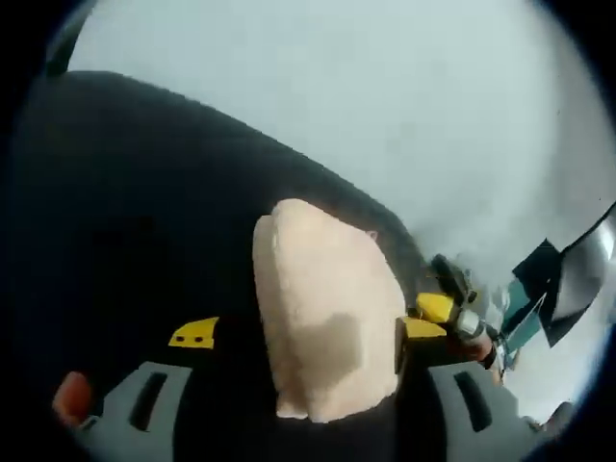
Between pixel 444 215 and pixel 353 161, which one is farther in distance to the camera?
pixel 444 215

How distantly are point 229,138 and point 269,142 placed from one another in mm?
113

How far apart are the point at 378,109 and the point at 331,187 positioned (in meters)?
0.248

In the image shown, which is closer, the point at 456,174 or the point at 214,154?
the point at 214,154

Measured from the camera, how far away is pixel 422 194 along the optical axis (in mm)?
682

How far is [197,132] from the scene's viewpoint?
237 mm

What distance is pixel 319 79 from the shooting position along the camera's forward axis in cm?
35.6

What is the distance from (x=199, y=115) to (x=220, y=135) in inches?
2.89

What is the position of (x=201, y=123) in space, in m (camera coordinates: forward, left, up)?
(0.258, 0.179, 0.176)

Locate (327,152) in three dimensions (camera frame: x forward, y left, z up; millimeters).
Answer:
(510, -40, 212)

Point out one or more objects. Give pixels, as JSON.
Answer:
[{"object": "black desk", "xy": [125, 213]}]

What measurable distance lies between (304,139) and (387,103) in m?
0.238

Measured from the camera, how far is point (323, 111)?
0.419m

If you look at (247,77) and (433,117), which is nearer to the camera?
(247,77)

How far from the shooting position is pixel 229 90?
1.092 feet

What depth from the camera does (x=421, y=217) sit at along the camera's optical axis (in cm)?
76.6

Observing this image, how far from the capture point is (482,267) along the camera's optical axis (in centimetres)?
113.9

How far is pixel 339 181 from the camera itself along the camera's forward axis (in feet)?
1.714
